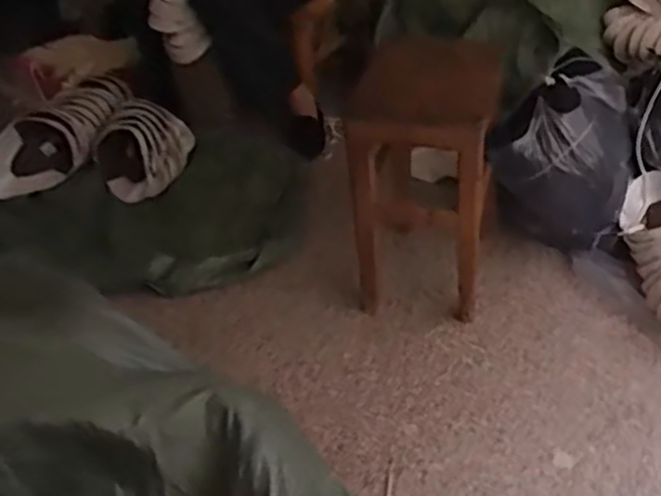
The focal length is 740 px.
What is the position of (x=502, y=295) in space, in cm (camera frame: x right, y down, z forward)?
(33.6, 9.2, 140.1)

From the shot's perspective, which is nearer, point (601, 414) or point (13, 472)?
point (13, 472)

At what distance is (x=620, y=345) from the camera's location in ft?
4.222

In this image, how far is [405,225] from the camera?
1.498m

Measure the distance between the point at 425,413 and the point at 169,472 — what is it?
17.55 inches

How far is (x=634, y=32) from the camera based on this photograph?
1.665 metres

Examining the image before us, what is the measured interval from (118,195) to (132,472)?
0.807 metres

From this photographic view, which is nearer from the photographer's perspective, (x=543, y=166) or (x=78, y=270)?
(x=543, y=166)

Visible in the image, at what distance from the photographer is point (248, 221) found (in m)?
1.494

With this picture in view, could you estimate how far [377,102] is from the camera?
1147mm

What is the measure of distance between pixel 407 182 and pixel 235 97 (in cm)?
45.2

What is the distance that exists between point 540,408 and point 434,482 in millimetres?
238

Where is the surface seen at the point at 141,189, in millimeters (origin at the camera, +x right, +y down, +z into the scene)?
(-370, -112, 1617)

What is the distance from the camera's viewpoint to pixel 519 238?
1.566 metres

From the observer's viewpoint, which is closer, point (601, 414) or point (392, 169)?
point (601, 414)

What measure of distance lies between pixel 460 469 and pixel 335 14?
1269 mm

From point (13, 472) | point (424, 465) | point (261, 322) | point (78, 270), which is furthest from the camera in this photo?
point (78, 270)

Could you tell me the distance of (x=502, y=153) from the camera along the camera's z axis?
131.0cm

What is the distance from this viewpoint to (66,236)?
1.538 metres

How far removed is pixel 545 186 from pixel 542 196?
0.100 ft

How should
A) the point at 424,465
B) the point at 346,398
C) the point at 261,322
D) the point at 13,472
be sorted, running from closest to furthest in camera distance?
the point at 13,472
the point at 424,465
the point at 346,398
the point at 261,322

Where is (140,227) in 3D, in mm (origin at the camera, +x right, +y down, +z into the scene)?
(-355, -34, 1534)

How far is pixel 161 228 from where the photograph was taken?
1.530 metres
